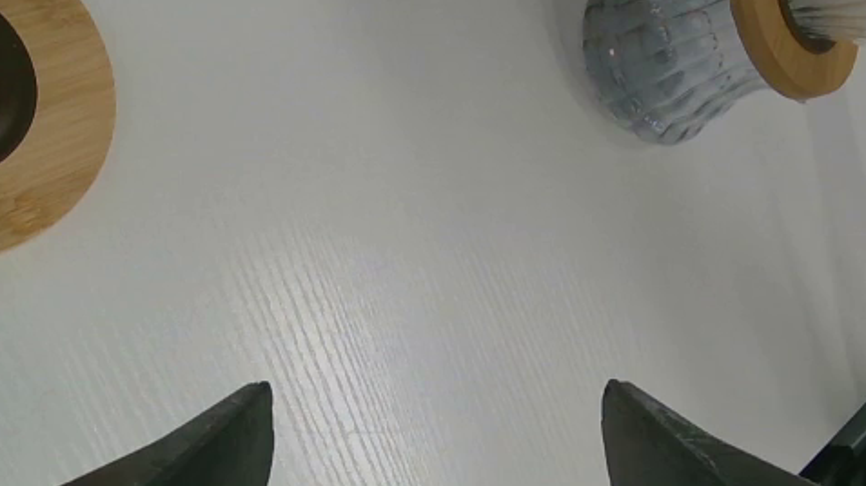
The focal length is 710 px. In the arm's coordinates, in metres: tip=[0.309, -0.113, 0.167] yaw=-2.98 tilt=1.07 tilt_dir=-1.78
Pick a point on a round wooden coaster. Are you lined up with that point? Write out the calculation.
Round wooden coaster: pixel (49, 136)
Where the gripper would land if it went straight down: (223, 386)
Gap right in the image ~ -0.065 m
Gap up in the image ~ 0.088 m
Image right, in the arm's axes = (cos(yaw), sin(yaw)) = (cos(-2.98), sin(-2.98)) = (-0.987, -0.161)
Image up, in the arm's axes = (-sin(yaw), cos(yaw)) = (0.161, -0.987)
Move = gap right * image right + gap up * image up = -0.065 * (-0.987, -0.161) + 0.088 * (0.161, -0.987) = (0.078, -0.076) m
New position = tip + move = (0.309, -0.113) + (0.078, -0.076) = (0.387, -0.189) m
Distance to move = sqrt(0.078**2 + (-0.076)**2) = 0.109 m
Lined up (within 0.02 m)? 0.109 >= 0.02, so no
